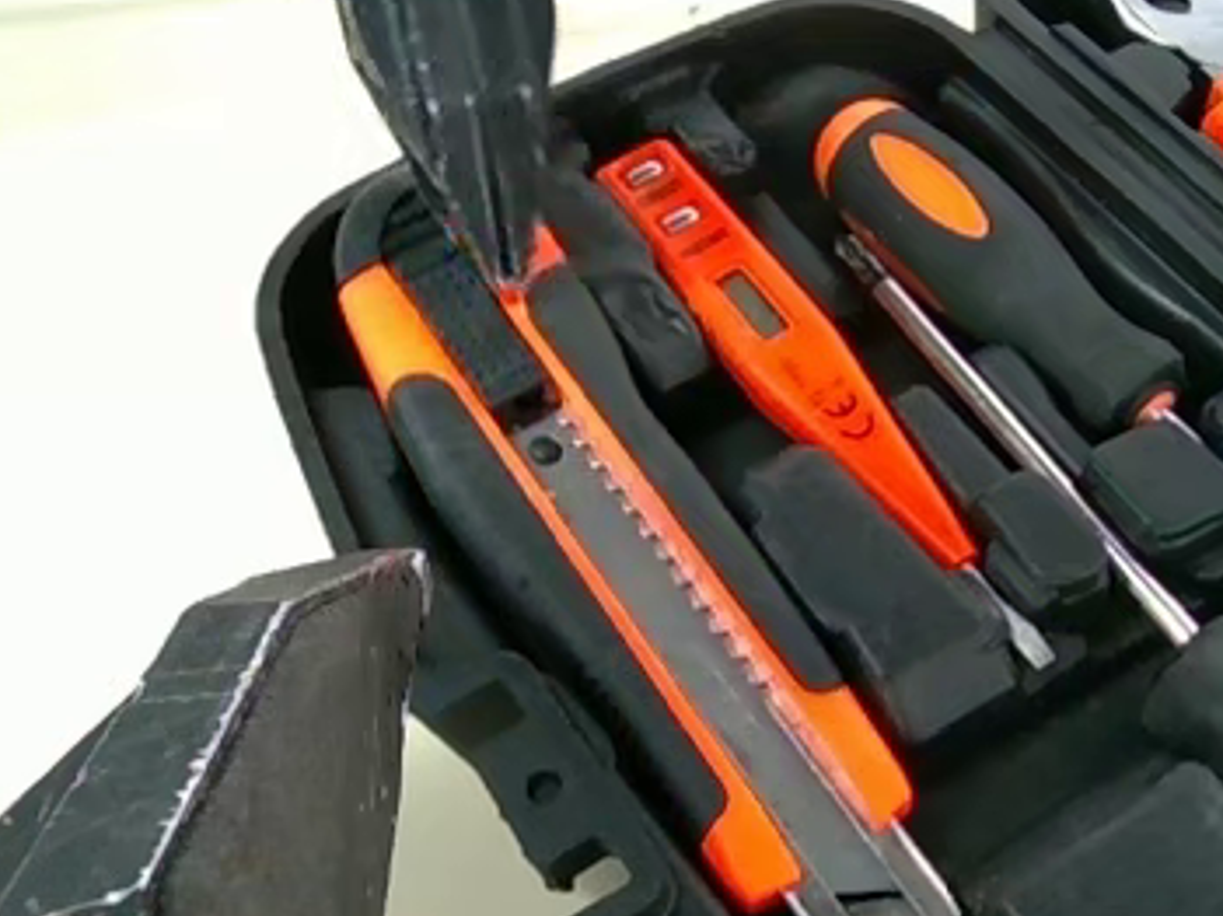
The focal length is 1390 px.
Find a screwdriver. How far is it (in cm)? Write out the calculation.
Pixel: (906, 187)
Edge pixels: (969, 332), (1052, 232)
Size in pixels = √((1052 - 969)² + (332 - 232)²) = 130 px
True size ≈ 2.2 cm
Depth = focal length × true size / size in pixels = 1390 × 2.2 / 130 = 23.5 cm
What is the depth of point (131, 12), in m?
0.355
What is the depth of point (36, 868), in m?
0.061
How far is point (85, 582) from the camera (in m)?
0.260
